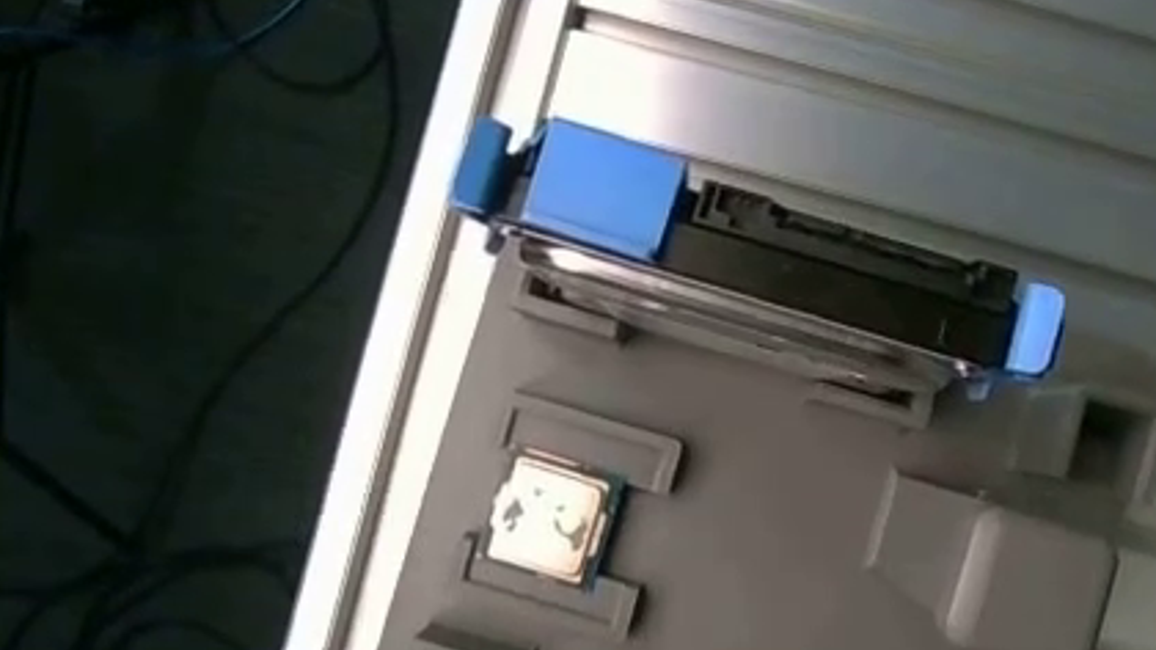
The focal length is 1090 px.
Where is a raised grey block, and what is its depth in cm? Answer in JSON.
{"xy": [1005, 571], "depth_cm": 21.2}
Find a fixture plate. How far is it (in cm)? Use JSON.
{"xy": [741, 422], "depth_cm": 34.9}
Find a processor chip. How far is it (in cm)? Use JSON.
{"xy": [551, 519], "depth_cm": 33.7}
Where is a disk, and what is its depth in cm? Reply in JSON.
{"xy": [799, 271], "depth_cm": 20.5}
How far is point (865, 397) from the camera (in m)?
0.316
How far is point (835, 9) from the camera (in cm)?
36.3
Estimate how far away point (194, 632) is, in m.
1.159
